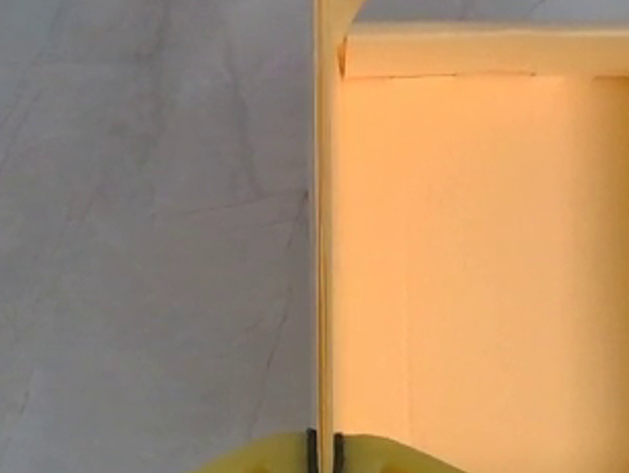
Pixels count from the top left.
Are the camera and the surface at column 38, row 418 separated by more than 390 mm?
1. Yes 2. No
2.
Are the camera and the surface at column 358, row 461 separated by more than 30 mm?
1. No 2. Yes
2.
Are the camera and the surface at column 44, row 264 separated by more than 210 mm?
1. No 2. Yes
2.
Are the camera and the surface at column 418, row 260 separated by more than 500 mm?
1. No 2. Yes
1.
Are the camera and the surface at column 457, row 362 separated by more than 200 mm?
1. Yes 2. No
1.
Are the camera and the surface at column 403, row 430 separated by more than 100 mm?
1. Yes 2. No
1.
